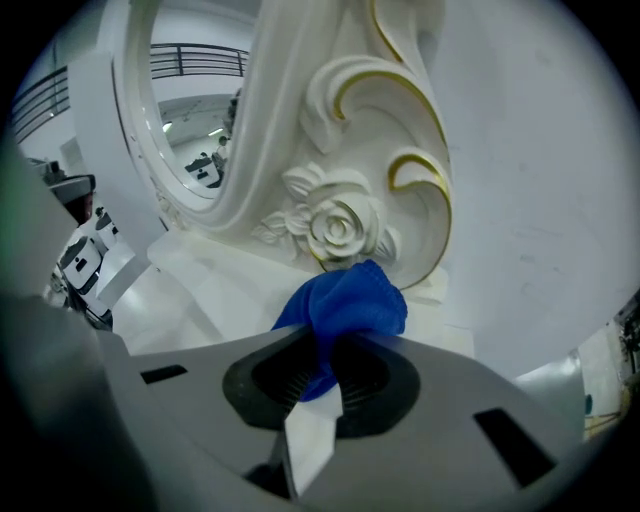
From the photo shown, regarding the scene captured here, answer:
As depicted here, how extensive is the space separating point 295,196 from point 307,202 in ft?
0.043

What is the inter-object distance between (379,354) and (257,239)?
20.2 centimetres

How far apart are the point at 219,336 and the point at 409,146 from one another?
37.1 centimetres

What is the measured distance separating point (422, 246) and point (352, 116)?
0.100m

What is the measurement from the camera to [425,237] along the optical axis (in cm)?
9.6

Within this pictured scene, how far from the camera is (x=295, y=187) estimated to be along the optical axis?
0.122 m

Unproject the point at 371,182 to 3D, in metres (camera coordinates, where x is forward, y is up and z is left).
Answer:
(0.096, 0.049, -0.034)

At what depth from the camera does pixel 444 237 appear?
3.49 inches

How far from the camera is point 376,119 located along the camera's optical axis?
68mm

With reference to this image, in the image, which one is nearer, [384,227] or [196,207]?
[384,227]

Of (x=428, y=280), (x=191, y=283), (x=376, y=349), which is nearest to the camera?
(x=376, y=349)

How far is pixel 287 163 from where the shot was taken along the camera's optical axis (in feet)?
0.357

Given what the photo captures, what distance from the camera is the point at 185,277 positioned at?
1.084ft

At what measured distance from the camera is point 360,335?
3.28 inches

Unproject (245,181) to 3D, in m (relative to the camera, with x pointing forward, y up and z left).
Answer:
(0.138, 0.074, 0.079)

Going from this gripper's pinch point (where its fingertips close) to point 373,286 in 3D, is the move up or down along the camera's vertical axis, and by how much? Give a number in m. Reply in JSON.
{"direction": "up", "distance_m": 0.030}

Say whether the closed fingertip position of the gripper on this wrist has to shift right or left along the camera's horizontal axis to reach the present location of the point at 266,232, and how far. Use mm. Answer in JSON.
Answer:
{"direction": "left", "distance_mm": 65}

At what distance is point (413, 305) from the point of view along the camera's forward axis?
14.1 centimetres

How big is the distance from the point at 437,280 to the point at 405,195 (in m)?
0.090

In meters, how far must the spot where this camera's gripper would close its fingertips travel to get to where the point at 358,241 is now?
0.072

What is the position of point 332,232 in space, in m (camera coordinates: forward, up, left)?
(0.116, 0.016, -0.008)

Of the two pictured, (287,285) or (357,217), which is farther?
(287,285)

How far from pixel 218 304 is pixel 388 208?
33.5cm

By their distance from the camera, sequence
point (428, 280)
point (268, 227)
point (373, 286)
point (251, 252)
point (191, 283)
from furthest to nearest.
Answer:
point (191, 283) > point (251, 252) > point (268, 227) > point (428, 280) > point (373, 286)

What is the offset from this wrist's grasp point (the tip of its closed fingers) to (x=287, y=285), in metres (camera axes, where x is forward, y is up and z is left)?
(0.102, 0.007, 0.042)

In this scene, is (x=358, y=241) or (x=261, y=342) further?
(x=358, y=241)

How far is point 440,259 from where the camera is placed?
100 mm
